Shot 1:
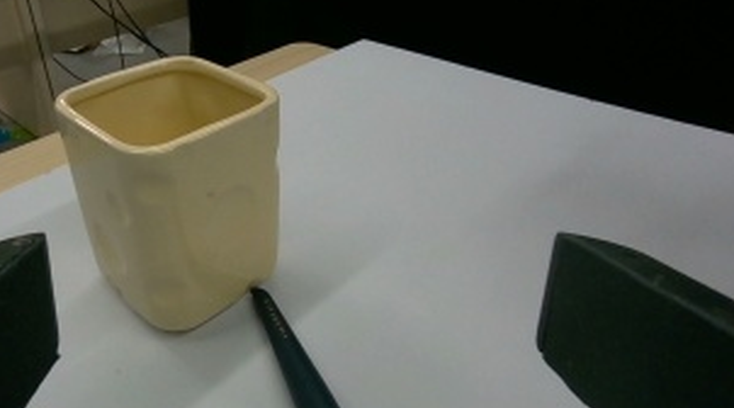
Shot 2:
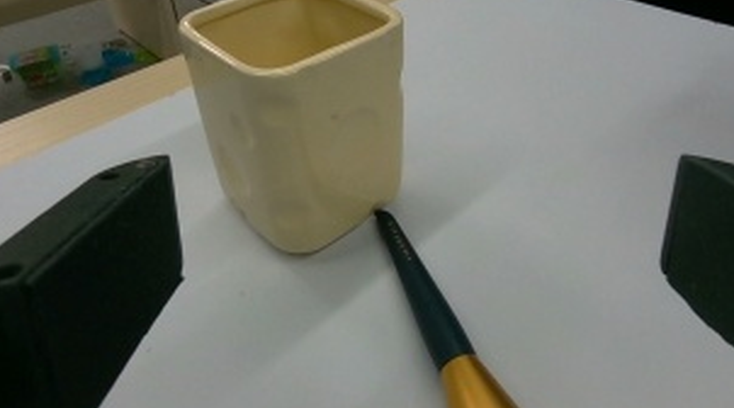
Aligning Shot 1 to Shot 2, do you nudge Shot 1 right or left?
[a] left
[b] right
b
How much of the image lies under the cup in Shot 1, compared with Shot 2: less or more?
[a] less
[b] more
a
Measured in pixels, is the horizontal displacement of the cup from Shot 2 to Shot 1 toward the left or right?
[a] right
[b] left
b
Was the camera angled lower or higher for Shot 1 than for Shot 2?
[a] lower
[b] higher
b
